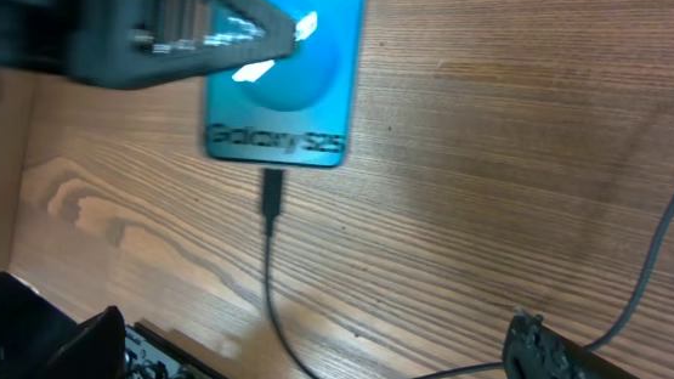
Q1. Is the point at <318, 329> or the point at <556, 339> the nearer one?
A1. the point at <556, 339>

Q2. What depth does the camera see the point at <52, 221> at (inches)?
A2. 24.7 inches

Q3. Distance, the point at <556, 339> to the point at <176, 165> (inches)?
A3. 19.0 inches

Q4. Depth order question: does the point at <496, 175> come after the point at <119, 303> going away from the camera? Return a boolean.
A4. false

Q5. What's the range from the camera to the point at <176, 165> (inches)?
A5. 19.3 inches

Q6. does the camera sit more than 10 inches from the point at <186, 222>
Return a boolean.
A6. true

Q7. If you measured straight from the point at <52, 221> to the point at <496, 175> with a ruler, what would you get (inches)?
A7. 26.7 inches

